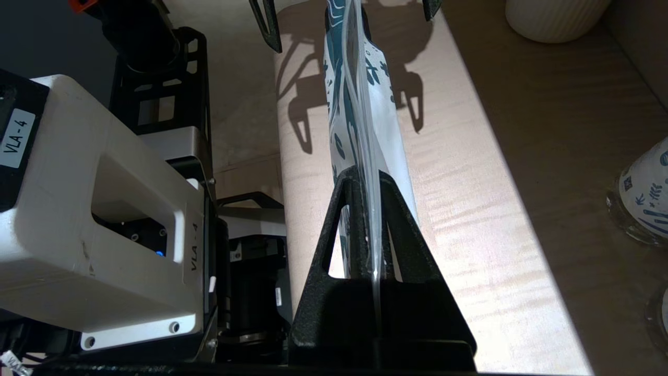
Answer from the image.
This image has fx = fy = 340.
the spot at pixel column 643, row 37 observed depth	31.4 centimetres
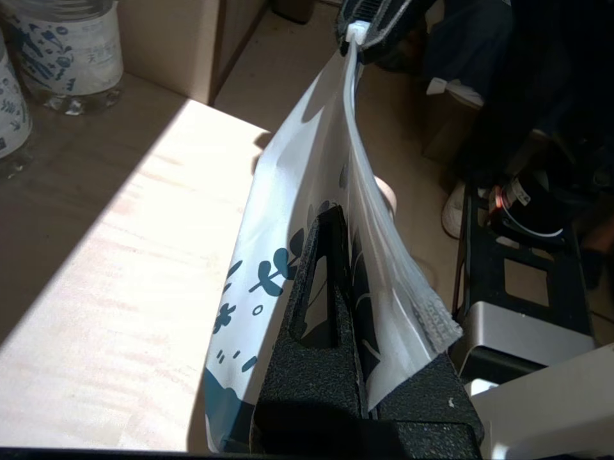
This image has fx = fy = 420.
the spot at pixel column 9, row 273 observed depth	24.4 centimetres
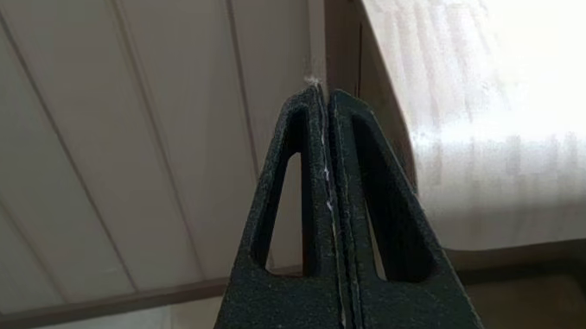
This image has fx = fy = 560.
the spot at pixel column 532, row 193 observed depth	27.8 centimetres
